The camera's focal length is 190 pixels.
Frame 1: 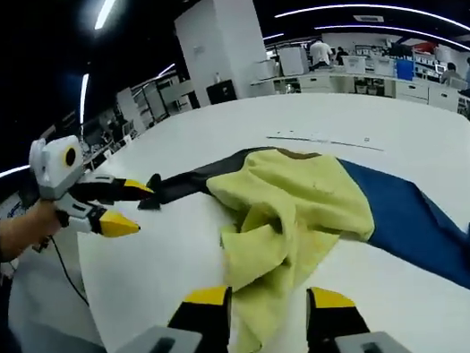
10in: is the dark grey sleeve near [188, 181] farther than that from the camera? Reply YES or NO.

YES

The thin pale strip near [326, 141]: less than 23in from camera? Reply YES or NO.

YES

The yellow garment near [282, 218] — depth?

about 6.7in

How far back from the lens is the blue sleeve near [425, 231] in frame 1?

about 5.1in

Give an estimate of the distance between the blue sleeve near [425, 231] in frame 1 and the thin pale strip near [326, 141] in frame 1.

about 11.5in

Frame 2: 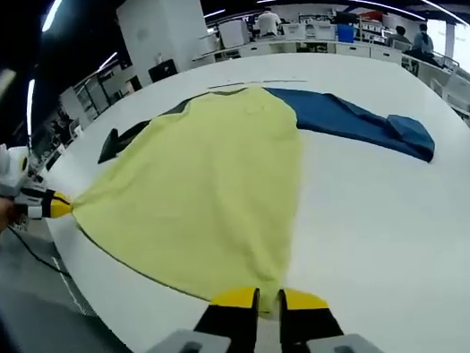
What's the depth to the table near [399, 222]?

about 4.4in

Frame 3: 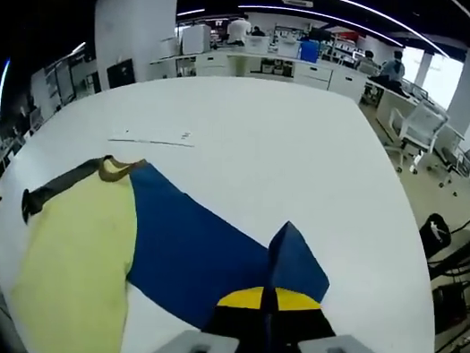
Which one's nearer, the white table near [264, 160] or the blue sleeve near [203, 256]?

the blue sleeve

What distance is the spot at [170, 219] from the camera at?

about 9.5in

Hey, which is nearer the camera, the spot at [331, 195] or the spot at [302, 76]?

the spot at [331, 195]

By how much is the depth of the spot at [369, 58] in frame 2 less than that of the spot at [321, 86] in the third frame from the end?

50.0in

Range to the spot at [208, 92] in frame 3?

about 25.3in

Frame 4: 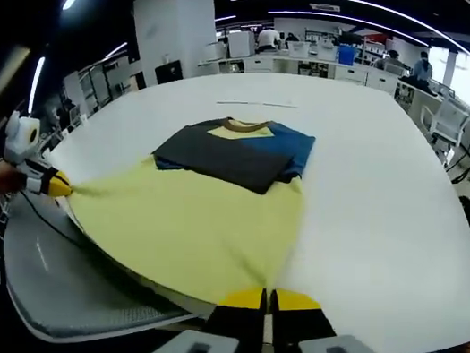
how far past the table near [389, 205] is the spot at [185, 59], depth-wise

about 86.7in

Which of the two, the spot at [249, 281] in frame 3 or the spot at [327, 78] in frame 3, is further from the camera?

the spot at [327, 78] in frame 3

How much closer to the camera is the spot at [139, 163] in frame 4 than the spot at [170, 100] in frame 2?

6.9in

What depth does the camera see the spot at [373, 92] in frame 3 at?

about 124.4in

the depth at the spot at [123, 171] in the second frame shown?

about 11.7in

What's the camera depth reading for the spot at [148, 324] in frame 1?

about 6.4in

